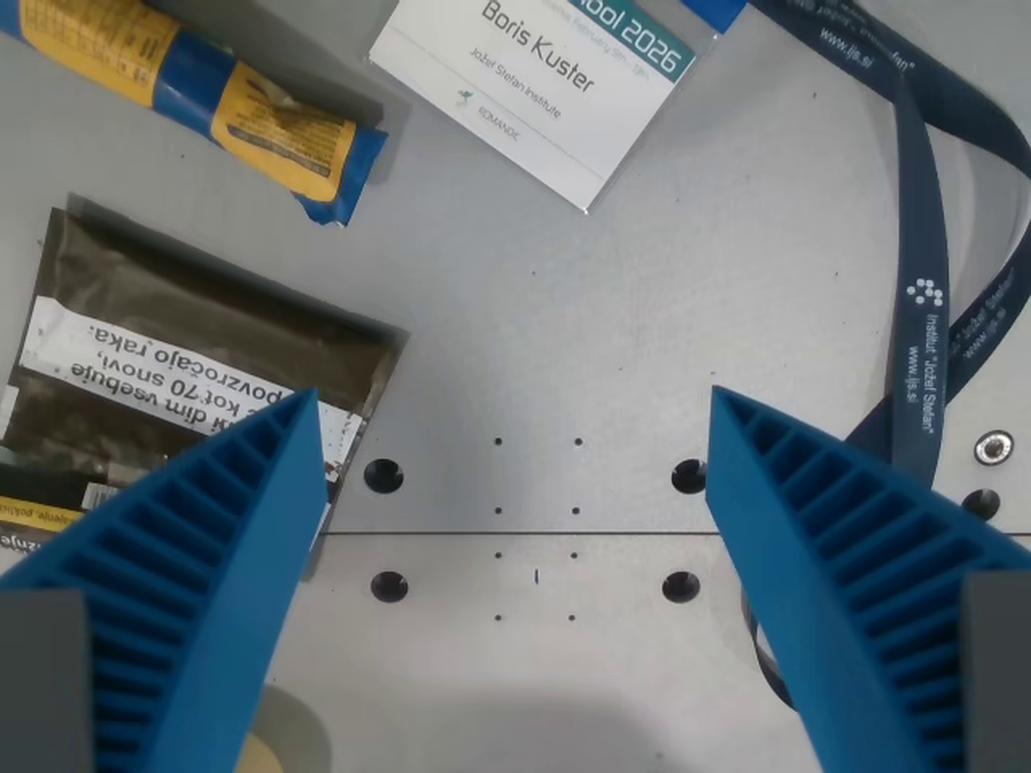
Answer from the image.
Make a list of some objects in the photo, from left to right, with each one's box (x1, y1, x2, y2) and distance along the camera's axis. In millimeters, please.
blue and yellow tube: [0, 0, 387, 224], 334 mm
white name badge: [371, 0, 694, 211], 373 mm
dark blue lanyard: [751, 0, 1031, 485], 407 mm

